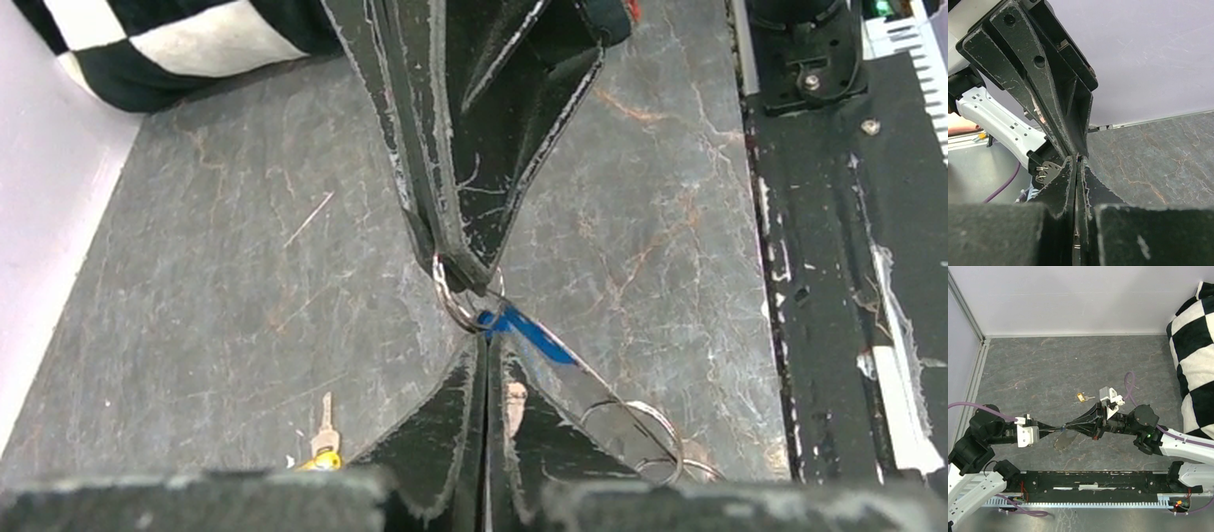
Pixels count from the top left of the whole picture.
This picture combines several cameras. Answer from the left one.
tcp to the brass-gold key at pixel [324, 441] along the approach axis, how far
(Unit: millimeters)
141 millimeters

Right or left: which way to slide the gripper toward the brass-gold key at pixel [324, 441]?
Left

